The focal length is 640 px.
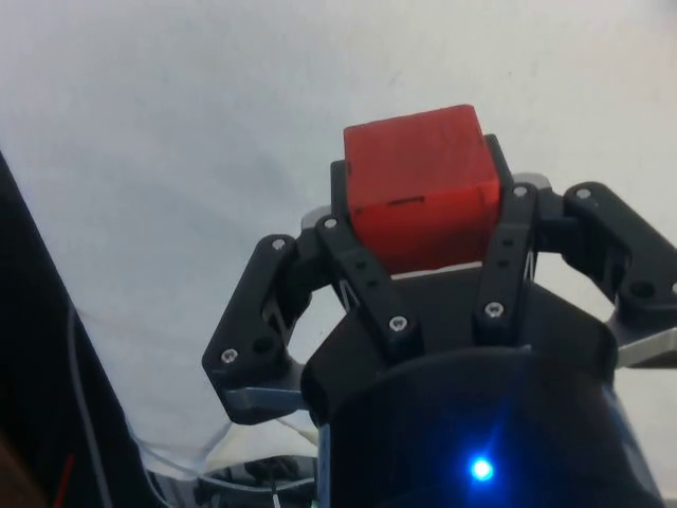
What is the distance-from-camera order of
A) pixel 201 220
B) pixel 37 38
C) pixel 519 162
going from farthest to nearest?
pixel 201 220, pixel 519 162, pixel 37 38

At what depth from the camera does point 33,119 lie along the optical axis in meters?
0.494

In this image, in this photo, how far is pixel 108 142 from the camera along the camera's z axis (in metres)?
0.507

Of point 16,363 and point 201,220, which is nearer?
point 201,220

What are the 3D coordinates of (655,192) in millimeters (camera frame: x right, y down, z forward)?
(258, -60, 531)

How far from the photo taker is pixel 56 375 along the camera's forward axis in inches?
44.72

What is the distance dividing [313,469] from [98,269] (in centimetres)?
39.7

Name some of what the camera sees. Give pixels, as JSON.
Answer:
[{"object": "cube", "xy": [422, 195]}]

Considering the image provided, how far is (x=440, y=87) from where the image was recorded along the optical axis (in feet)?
1.537

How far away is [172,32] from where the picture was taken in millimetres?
444

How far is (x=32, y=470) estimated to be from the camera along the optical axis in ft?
3.345

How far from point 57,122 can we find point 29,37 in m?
0.067

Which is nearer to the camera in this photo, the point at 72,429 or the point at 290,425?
the point at 290,425

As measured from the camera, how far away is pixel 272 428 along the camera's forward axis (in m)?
0.768

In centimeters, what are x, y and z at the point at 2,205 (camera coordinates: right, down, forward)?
(-61.9, -11.0, 118.9)

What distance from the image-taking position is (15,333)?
1142 mm

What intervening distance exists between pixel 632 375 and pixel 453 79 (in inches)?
16.39

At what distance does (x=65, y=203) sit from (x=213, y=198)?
126mm
